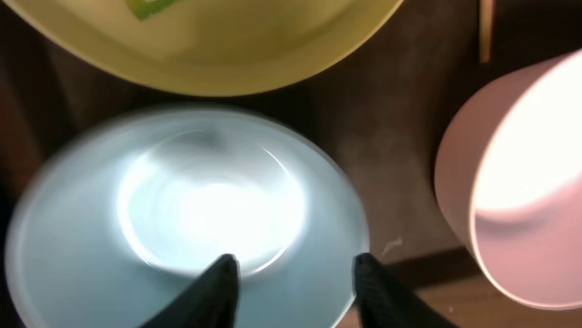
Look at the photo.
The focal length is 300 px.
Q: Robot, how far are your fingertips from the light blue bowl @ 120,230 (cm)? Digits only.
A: 9
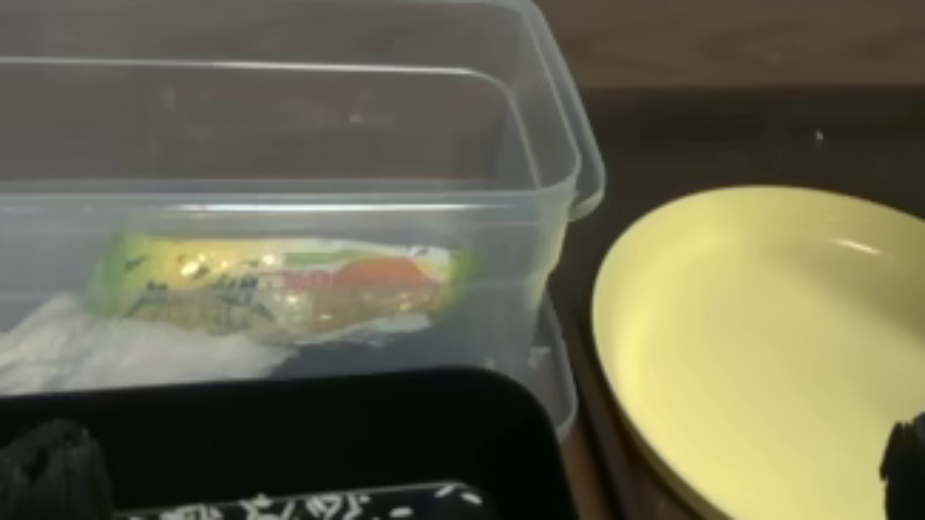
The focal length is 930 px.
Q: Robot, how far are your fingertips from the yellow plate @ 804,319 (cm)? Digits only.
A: 28
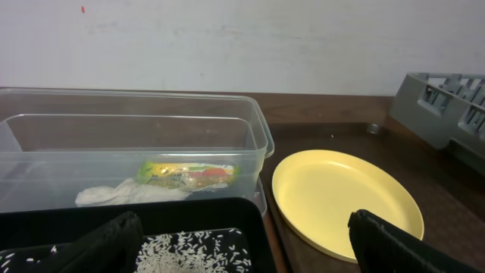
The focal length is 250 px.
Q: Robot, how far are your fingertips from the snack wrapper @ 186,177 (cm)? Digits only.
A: 22
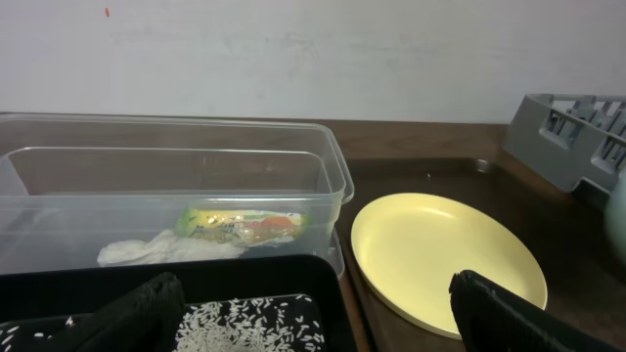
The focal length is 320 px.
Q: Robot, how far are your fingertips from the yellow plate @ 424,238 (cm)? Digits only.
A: 28
